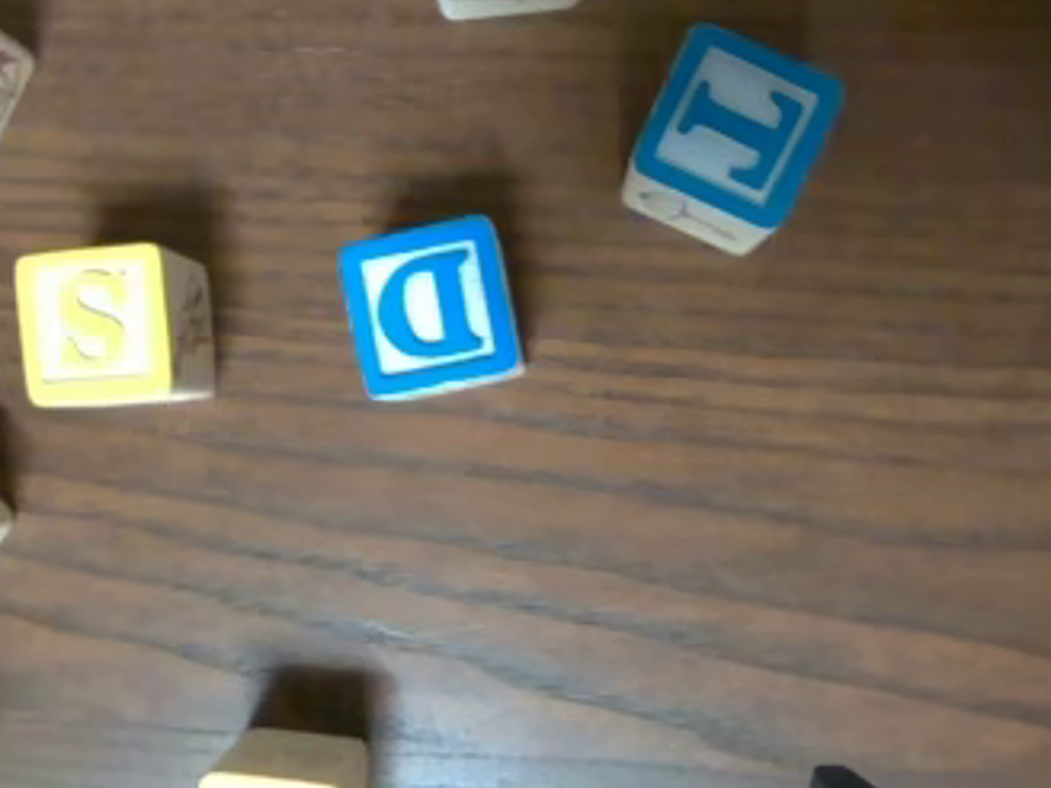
[request] To pick up the blue block seen at (424, 277), how wide is it across? Measure in cm. Format: JSON
[reply] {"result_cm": 3.0}
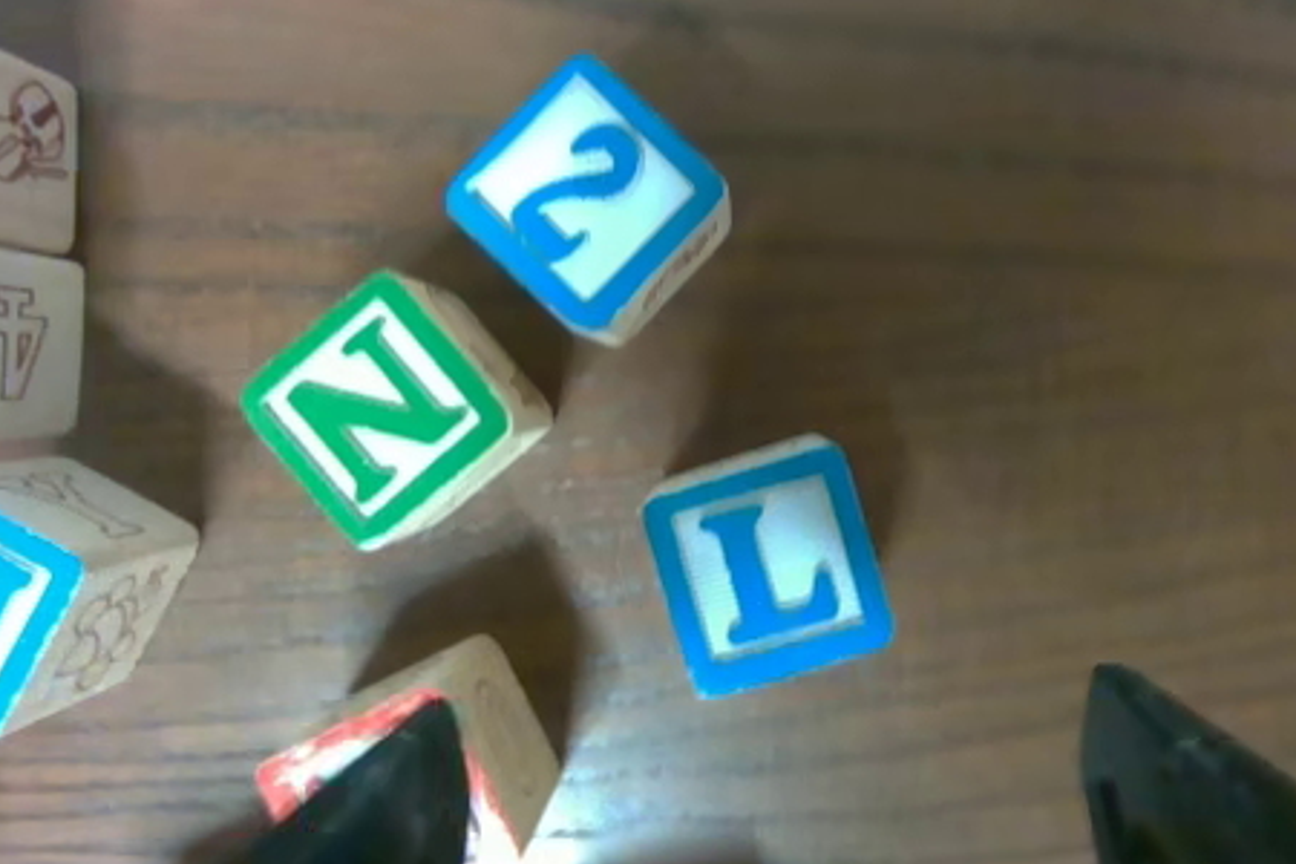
[request] To pick up the blue-lettered cube seen at (761, 542), how wide is it across? Measure in cm. Format: JSON
[reply] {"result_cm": 3.0}
